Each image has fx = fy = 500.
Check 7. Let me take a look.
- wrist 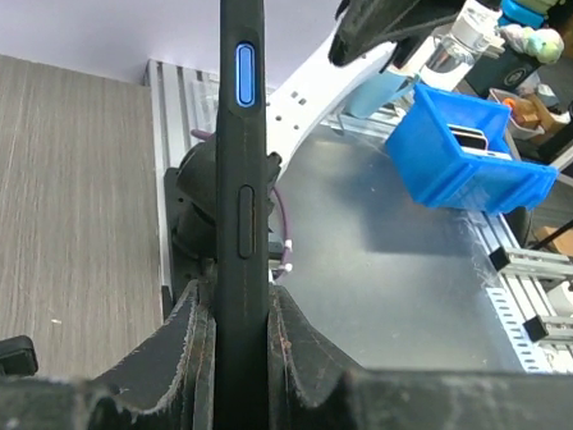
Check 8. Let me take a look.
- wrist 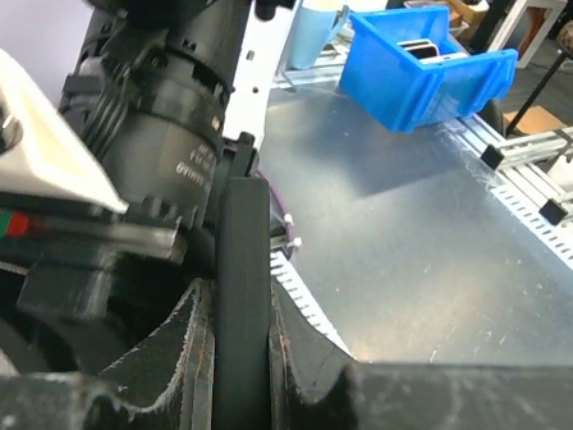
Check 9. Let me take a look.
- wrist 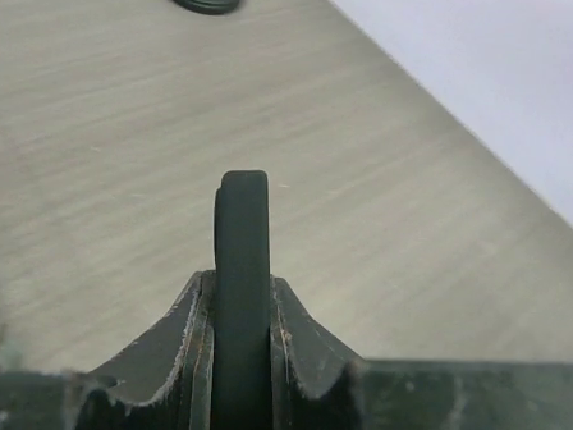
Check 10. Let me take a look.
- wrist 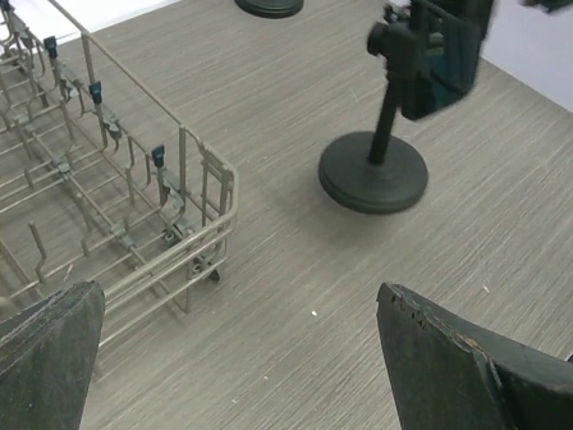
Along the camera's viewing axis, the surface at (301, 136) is 24.7 inches out.
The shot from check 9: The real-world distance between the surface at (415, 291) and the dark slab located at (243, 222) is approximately 14.9 inches.
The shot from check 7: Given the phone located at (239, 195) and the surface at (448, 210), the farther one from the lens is the surface at (448, 210).
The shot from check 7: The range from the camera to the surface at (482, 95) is 129.6 inches.
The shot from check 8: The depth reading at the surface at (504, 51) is 29.4 inches.
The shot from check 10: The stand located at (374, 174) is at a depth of 20.2 inches.
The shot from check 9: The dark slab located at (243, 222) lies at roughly 4.6 inches from the camera.
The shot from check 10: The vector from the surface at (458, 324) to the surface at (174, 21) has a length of 28.9 inches.
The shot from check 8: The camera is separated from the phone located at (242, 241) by 4.5 inches.
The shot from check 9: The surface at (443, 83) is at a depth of 26.6 inches.
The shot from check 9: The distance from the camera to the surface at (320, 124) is 22.3 inches.
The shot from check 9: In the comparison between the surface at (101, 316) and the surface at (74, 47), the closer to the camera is the surface at (101, 316).
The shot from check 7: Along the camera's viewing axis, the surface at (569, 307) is 30.6 inches out.
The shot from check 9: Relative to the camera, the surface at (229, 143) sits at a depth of 20.0 inches.
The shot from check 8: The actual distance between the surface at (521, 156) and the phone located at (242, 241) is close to 28.9 inches.
